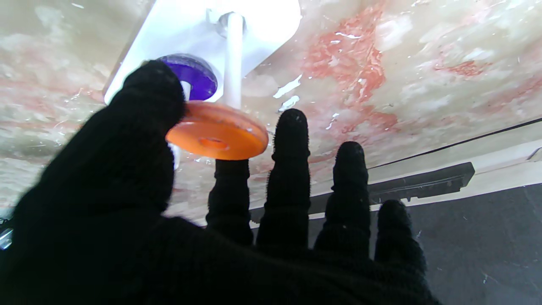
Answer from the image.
(1) does the point at (x=501, y=205) exceed 10 cm in distance from the camera
Solution: yes
(2) The point at (x=123, y=76) or the point at (x=530, y=205): which one is nearer the camera?
Solution: The point at (x=123, y=76) is closest.
(3) Can you tell if the point at (x=419, y=101) is closer to the camera than the point at (x=491, y=115)?
Solution: yes
(4) Which would the camera see as farther away: the point at (x=499, y=167) or the point at (x=537, y=100)?
Solution: The point at (x=499, y=167) is deeper.
(5) How far off is the point at (x=491, y=115) from the point at (x=123, y=76), in centimeters? Round it.
Solution: Looks like 49 cm.
